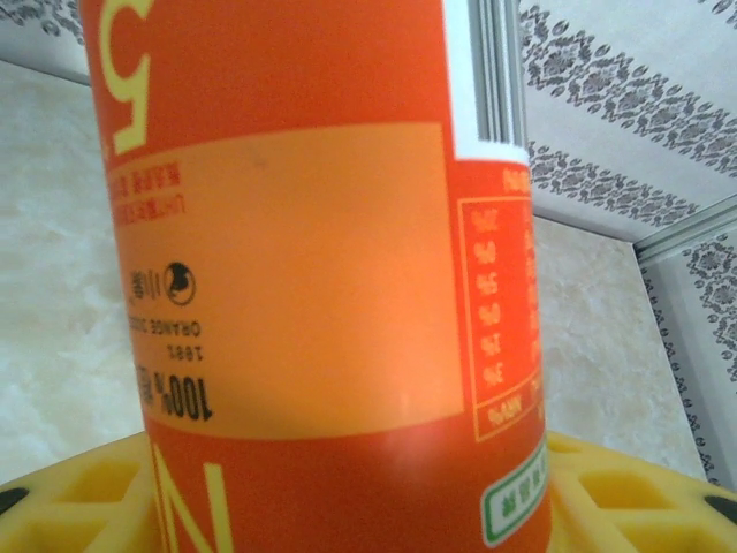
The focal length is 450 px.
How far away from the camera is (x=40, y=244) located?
36.2 cm

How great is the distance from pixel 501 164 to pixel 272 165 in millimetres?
30

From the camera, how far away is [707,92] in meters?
0.501

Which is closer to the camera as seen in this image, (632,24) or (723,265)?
(632,24)

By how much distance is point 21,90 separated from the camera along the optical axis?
1.321ft

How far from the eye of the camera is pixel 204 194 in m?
0.051

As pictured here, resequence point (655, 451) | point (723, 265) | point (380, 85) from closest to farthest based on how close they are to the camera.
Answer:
point (380, 85)
point (655, 451)
point (723, 265)

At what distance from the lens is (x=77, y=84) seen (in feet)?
1.407

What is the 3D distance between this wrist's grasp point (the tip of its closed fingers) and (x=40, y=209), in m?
0.397

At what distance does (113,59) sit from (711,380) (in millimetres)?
888

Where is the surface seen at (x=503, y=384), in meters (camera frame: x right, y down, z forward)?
(0.019, 0.014, 0.060)

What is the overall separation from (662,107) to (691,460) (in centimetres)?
47.5

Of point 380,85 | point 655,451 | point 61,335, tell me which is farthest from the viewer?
point 655,451

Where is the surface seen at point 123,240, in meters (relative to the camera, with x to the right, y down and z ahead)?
(-0.032, -0.005, 0.060)

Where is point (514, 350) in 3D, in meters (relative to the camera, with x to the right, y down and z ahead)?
(0.021, 0.010, 0.062)

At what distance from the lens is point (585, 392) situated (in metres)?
0.580

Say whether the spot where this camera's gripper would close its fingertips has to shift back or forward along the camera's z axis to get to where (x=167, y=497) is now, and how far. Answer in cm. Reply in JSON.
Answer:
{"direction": "back", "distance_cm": 3.3}

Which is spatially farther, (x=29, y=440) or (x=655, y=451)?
(x=655, y=451)

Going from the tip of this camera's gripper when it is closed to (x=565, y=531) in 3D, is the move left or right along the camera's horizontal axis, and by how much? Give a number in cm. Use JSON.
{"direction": "right", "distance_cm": 3.0}

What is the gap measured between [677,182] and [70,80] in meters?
0.780

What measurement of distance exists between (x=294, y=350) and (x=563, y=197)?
0.708 meters

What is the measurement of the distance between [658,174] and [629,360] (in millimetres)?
267

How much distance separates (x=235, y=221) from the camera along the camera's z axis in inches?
2.01

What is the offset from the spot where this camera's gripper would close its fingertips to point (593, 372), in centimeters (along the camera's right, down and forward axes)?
(31.1, 8.9, 50.8)

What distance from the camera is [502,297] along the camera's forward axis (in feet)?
0.197

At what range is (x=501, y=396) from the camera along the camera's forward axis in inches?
2.33

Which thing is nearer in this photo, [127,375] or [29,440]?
[29,440]
